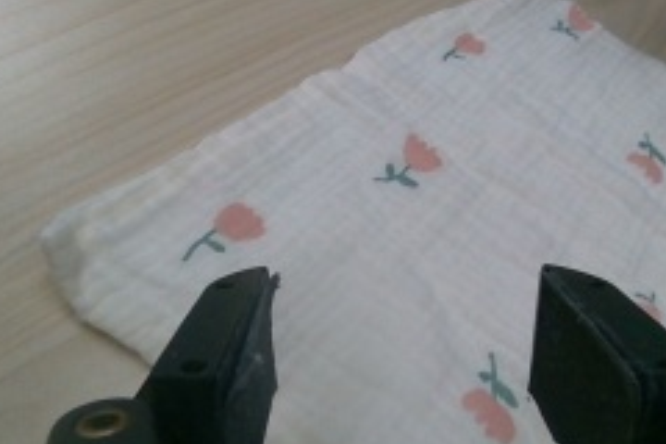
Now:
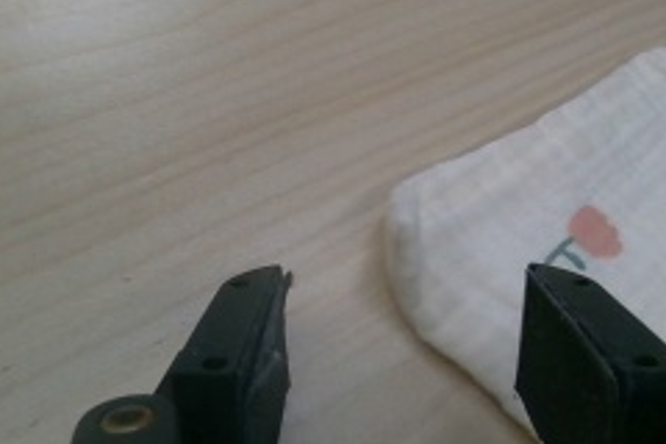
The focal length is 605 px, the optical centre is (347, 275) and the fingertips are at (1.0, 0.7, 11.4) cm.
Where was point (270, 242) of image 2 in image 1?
out of view
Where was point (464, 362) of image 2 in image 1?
[110, 330]
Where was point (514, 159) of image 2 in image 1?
[175, 177]
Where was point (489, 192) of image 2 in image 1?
[150, 205]
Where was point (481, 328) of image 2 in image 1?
[126, 305]
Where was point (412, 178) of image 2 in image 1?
[80, 204]
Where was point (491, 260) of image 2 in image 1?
[146, 255]
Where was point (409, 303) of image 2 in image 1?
[70, 295]
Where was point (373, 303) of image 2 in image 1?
[48, 300]
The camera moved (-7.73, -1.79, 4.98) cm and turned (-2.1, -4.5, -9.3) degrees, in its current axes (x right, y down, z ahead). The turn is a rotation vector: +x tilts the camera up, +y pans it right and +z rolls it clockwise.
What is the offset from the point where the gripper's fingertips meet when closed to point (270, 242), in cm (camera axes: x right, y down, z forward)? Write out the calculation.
Same point in image 1: out of view, so can't triangulate
Depth ≈ 12.7 cm
Right of the camera = (x - centre x) × depth / focal length = (270 - 347) × 12.7 / 605 = -1.6 cm
Down from the camera = (y - centre y) × depth / focal length = (242 - 275) × 12.7 / 605 = -0.7 cm
Offset = (right, down, depth) - fingertips = (-1.6, -0.7, 12.7) - (1.0, 0.7, 11.4) = (-2.6, -1.4, 1.3) cm
Is that point where the fingertips would close? no
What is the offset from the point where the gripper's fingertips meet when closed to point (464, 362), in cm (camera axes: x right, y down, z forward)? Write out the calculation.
Same point in image 1: (110, 330)
Lens distortion: small
Without the rotation = (110, 330) rotated by (2.1, 4.5, 9.3) degrees = (160, 273)
Disparity in x = 160 - 464 = -304 px
Pixels from centre = 160 - 347 = -187 px
Depth = (focal length × move right - pixels from centre × move ahead) / disparity = (605 × (-7.73) - (-187) × 4.98) / (-304) = (-4676.65 - (-931.26)) / (-304) = -3745.39 / (-304) = 12.3 cm
Right of the camera = (x - centre x) × depth / focal length = (464 - 347) × 12.3 / 605 = 2.4 cm
Down from the camera = (y - centre y) × depth / focal length = (362 - 275) × 12.3 / 605 = 1.8 cm
Offset = (right, down, depth) - fingertips = (2.4, 1.8, 12.3) - (1.0, 0.7, 11.4) = (1.4, 1.1, 0.9) cm
Is that point where the fingertips would close? maybe
